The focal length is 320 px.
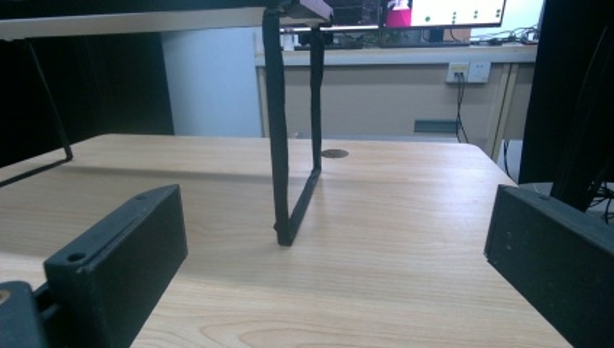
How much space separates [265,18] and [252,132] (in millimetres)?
1615

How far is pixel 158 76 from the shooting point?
1660 millimetres

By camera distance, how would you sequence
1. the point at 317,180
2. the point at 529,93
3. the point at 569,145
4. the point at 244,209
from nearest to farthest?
1. the point at 244,209
2. the point at 317,180
3. the point at 569,145
4. the point at 529,93

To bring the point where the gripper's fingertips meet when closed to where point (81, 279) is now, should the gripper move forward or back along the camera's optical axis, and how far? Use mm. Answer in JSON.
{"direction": "back", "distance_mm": 58}

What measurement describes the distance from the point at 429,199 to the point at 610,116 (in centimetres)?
120.3

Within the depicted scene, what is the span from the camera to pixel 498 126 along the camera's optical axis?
4.887 ft

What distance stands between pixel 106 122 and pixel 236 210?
58.56 inches

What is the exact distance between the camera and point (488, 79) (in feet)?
4.673

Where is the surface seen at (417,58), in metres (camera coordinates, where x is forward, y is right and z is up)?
(1.457, 0.517, 0.534)

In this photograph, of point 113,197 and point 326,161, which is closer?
point 113,197

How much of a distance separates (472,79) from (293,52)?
34.65 inches

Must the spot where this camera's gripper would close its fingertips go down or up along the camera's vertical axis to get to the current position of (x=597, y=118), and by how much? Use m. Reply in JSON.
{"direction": "up", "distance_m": 0.200}

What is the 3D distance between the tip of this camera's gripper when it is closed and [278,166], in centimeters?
13.5

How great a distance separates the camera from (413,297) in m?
0.214

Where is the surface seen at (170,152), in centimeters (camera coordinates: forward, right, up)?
(54.9, -23.8, 3.6)

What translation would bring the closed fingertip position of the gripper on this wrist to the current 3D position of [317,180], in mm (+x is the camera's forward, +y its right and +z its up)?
(299, 6, -2)

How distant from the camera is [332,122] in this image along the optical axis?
1.701 metres

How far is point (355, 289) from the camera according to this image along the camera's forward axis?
0.740ft

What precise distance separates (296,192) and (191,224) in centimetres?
11.9

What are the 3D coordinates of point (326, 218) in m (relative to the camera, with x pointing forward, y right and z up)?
(0.321, 0.020, -0.045)

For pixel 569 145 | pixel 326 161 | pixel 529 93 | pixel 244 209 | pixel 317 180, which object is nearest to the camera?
pixel 244 209

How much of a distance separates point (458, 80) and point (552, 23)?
416 mm

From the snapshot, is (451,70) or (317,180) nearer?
(317,180)

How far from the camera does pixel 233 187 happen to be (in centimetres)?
40.5

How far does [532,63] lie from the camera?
4.461ft

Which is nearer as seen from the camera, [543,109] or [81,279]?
[81,279]

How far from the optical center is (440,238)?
0.918ft
